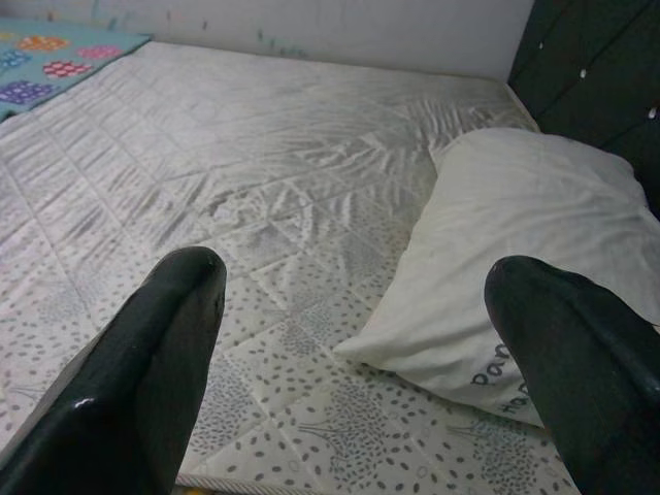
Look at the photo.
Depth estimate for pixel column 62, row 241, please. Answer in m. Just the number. 0.601
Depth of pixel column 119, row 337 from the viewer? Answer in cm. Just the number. 6.4
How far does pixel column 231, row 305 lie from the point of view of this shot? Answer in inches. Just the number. 21.4
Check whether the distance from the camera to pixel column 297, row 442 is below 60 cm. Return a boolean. true
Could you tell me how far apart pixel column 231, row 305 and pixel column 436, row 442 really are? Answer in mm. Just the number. 294
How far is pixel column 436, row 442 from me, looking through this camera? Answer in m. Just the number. 0.431
